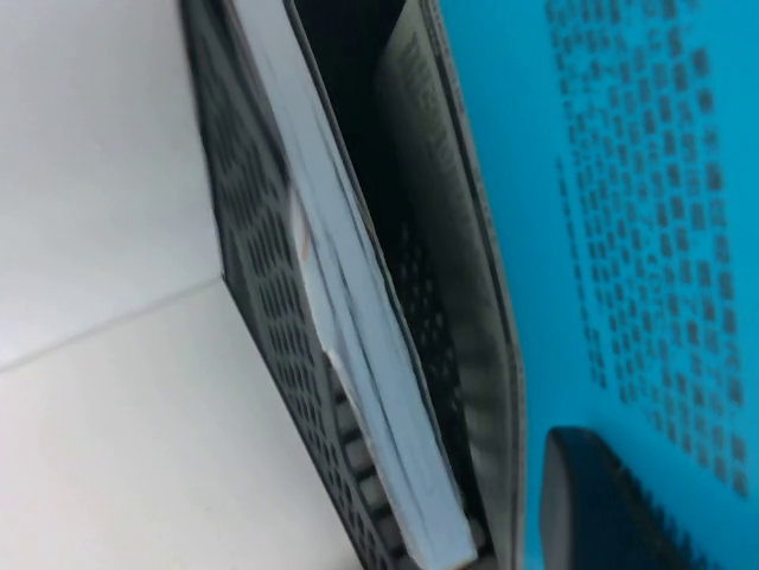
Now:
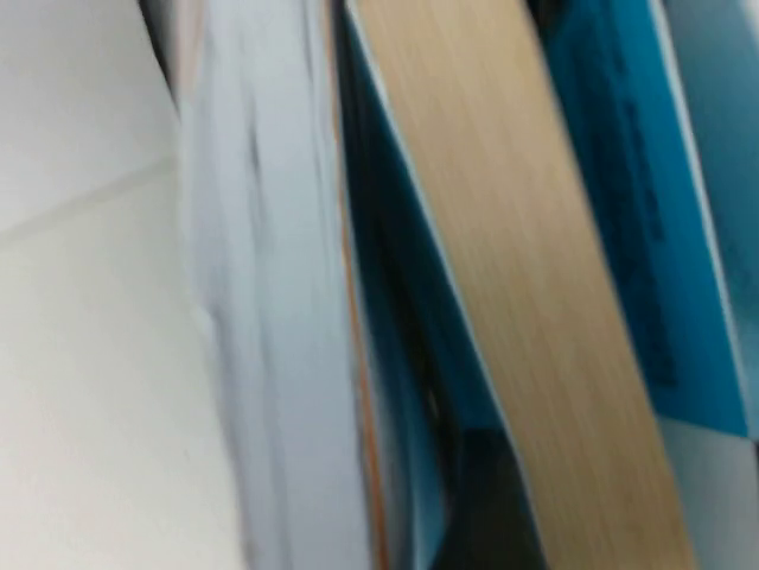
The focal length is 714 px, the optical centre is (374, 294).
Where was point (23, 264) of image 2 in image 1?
[57, 357]
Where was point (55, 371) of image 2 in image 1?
[78, 443]
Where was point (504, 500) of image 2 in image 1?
on the gripper
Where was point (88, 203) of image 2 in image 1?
[112, 309]
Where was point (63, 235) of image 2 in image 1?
[90, 335]
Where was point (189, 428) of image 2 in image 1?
[185, 490]
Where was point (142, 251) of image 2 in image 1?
[153, 347]
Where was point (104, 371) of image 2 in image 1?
[118, 443]
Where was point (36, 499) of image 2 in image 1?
[57, 549]
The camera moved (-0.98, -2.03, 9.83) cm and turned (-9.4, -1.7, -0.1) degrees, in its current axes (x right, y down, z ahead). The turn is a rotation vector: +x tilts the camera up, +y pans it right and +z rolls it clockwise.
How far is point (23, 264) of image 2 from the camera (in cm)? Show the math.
Same point in image 1: (57, 357)
Lens distortion: small
With the camera's turn undone = (57, 357) rotated by (9.4, 1.7, 0.1) degrees = (82, 239)
Shift in x = 82 - 23 = 59 px
Pixels from centre = 82 - 374 = -292 px
Depth = (focal length * move right - pixels from centre * move ahead) / shift = (714 * (-0.98) - (-292) * 9.83) / 59 = (-699.72 - (-2870.36)) / 59 = 2170.64 / 59 = 36.8 cm
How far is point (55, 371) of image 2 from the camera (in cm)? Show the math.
Same point in image 1: (78, 443)
Lens distortion: small
With the camera's turn undone = (78, 443) rotated by (9.4, 1.7, 0.1) degrees = (108, 322)
Shift in x = 108 - 55 = 53 px
Pixels from centre = 108 - 374 = -266 px
Depth = (focal length * move right - pixels from centre * move ahead) / shift = (714 * (-0.98) - (-266) * 9.83) / 53 = (-699.72 - (-2614.78)) / 53 = 1915.06 / 53 = 36.1 cm
